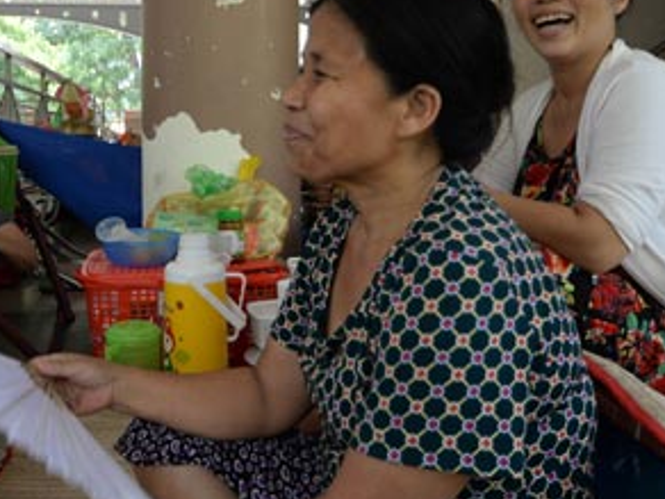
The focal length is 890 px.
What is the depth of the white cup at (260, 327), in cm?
156.3
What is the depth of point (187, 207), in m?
1.979
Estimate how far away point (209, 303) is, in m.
1.396
